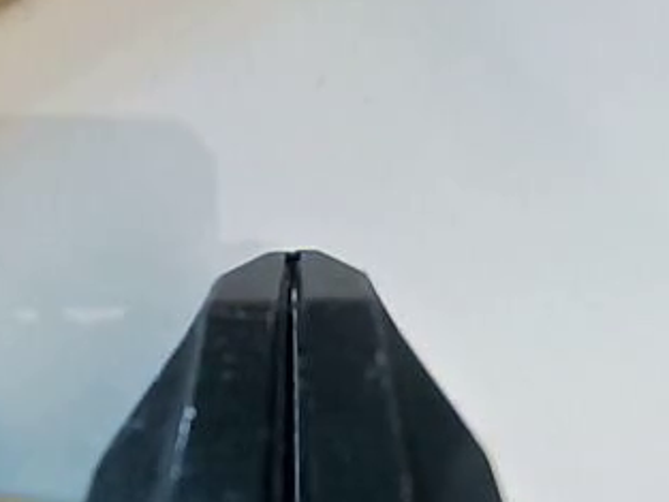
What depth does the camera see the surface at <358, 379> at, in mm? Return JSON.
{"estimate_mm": 66}

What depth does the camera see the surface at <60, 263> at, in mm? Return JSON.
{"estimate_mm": 113}

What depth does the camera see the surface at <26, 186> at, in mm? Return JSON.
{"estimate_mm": 115}

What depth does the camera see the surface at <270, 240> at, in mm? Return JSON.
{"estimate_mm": 118}

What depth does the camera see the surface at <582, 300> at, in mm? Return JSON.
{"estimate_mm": 119}

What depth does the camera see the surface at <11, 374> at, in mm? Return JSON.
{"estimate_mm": 106}

